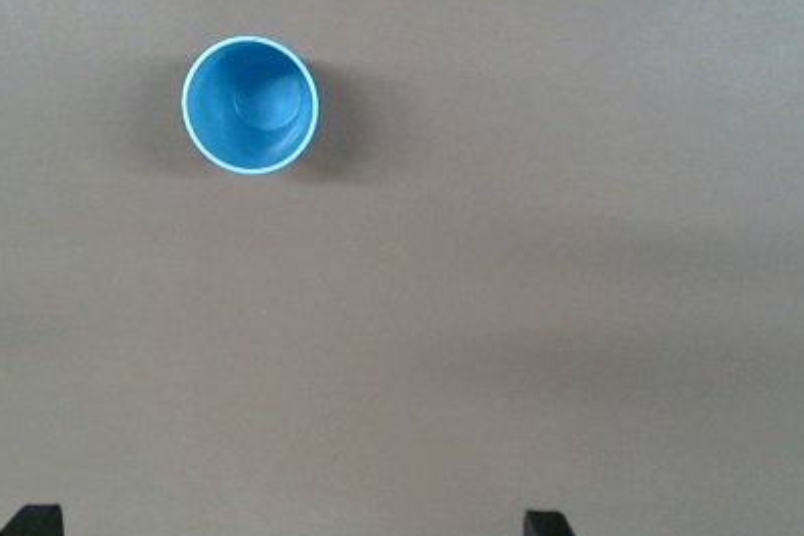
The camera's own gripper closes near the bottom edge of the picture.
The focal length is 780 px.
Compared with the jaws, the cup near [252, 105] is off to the left.
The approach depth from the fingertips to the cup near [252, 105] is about 40 cm.
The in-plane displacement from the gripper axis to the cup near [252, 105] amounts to 5 cm to the left and 11 cm up.
